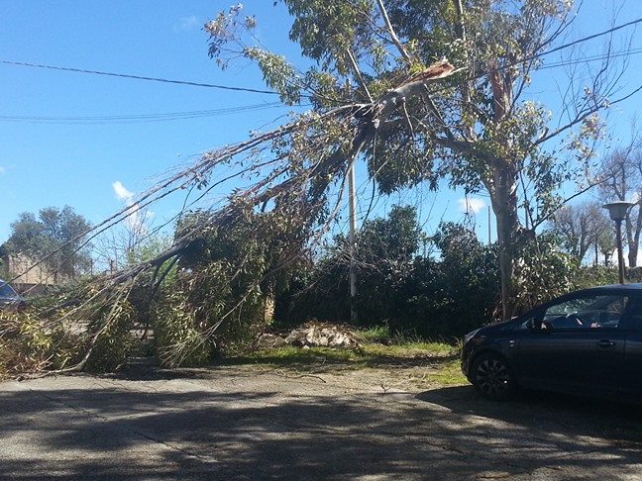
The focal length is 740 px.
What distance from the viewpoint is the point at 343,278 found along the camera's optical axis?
19.8 m

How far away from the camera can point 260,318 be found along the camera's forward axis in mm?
13163

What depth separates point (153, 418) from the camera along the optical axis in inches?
322

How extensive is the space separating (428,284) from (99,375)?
944cm

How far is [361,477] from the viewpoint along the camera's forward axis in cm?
585

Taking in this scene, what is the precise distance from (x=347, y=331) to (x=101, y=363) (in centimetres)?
678

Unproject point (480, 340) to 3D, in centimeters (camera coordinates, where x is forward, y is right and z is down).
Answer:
(948, 206, 130)

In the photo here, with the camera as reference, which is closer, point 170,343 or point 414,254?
point 170,343

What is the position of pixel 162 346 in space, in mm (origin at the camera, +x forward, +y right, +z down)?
(11981, -2547, 1723)

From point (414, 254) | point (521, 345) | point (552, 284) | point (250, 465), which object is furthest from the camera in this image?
point (414, 254)

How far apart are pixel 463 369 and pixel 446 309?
850 cm

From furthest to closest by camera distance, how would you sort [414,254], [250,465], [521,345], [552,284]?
[414,254]
[552,284]
[521,345]
[250,465]

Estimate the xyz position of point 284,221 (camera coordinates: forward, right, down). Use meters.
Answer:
(12.65, -0.61, -0.32)

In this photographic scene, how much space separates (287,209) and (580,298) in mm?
5559

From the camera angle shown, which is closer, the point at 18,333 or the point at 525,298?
the point at 18,333

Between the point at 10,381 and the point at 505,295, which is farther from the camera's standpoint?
the point at 505,295

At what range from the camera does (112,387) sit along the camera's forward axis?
34.2 ft

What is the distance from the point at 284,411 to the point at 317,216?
17.3ft

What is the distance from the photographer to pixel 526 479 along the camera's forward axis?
586cm

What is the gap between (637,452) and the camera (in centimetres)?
674

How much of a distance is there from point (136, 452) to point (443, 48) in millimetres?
9641

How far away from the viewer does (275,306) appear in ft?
66.4

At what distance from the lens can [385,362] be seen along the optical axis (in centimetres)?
1363
